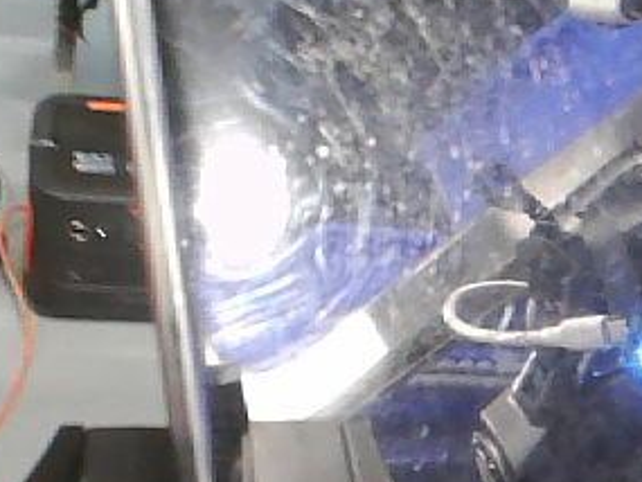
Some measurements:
camera range to point column 210, row 95: 14.2 cm.
viewer distance to the silver tray near column 465, row 68: 17.3 cm.
point column 262, row 478 distance from lens: 9.8 cm.
point column 535, row 478 depth: 23.7 cm.
point column 203, row 262 vs point column 584, row 350 nearer: Point column 203, row 262.
